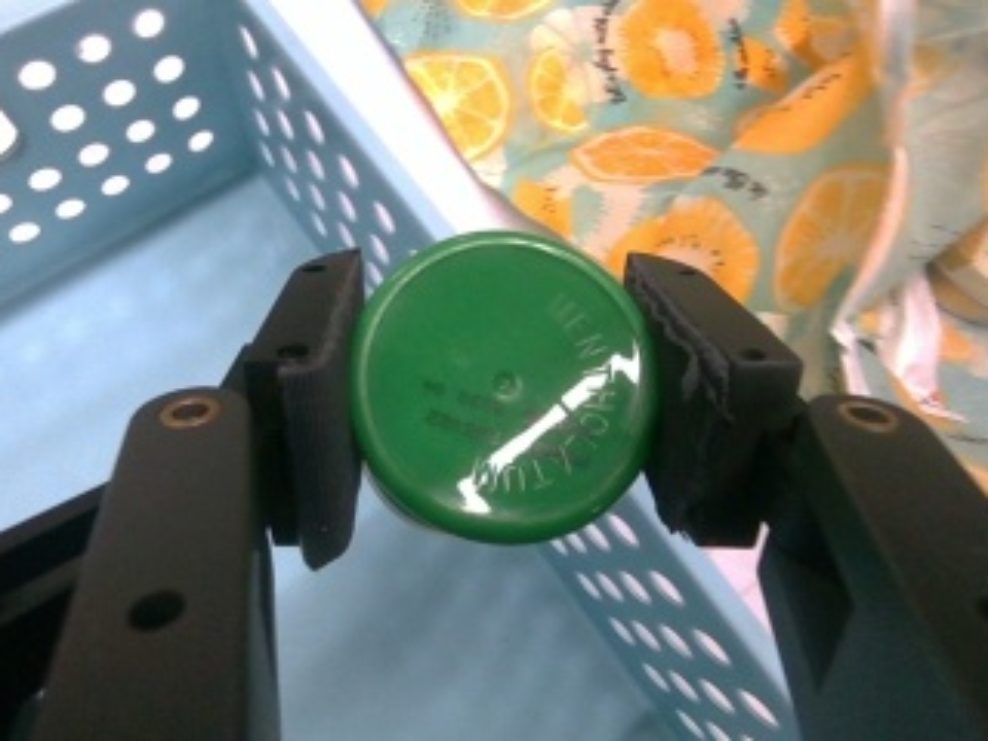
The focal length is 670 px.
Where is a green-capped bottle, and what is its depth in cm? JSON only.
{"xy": [498, 384], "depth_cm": 7.9}
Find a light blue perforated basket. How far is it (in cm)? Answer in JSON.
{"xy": [146, 140], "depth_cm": 19.9}
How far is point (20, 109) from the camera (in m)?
0.168
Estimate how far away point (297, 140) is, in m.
0.180
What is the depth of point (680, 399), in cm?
8.1
